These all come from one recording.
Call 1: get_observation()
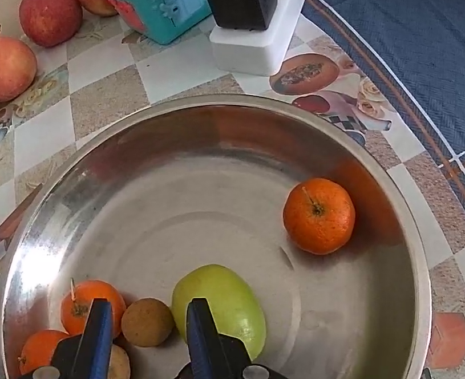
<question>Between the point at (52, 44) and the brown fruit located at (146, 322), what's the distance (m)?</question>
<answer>0.326 m.</answer>
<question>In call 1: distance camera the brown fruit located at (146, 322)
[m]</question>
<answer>0.160 m.</answer>
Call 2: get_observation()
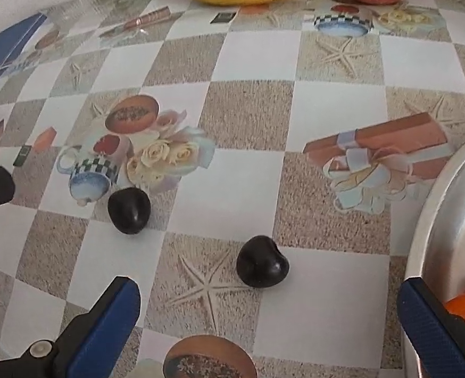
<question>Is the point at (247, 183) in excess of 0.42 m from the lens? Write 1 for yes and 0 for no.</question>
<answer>0</answer>
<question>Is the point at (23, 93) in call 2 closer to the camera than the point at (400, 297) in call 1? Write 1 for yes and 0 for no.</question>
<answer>0</answer>
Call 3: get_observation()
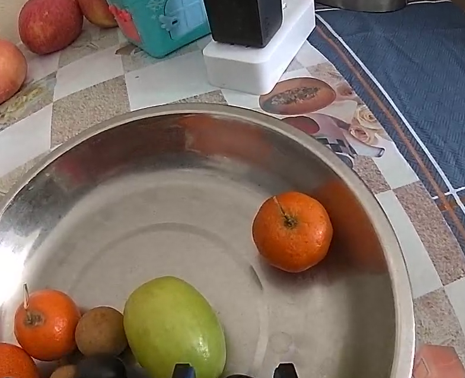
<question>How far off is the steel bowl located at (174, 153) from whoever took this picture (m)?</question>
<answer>0.213 m.</answer>
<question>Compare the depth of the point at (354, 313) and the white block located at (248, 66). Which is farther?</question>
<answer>The white block located at (248, 66).</answer>
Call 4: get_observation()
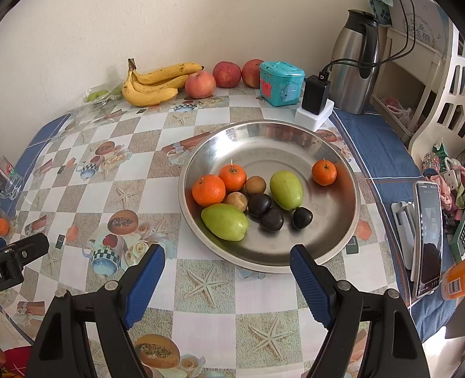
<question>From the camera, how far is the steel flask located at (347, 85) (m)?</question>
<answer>0.349 m.</answer>
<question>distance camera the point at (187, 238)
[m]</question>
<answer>0.218 m.</answer>
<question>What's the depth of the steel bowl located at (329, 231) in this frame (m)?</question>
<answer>0.209 m.</answer>
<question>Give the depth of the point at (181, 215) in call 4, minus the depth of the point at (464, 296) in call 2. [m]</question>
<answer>0.126 m.</answer>
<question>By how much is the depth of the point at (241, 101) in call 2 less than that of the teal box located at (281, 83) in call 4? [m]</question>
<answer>0.101 m.</answer>
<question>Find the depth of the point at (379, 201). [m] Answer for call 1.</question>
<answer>0.160 m.</answer>
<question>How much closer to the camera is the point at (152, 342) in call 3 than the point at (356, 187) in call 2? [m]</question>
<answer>0.049 m.</answer>
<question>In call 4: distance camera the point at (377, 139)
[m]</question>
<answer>0.328 m.</answer>
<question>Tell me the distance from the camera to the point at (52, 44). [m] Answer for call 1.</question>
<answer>0.330 m.</answer>
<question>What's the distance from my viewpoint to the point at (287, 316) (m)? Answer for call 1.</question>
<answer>0.171 m.</answer>
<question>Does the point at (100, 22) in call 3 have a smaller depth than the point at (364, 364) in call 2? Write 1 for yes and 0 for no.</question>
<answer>0</answer>
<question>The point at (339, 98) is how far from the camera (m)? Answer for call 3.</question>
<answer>0.241 m.</answer>
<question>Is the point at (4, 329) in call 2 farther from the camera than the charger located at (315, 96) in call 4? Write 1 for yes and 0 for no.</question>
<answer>0</answer>
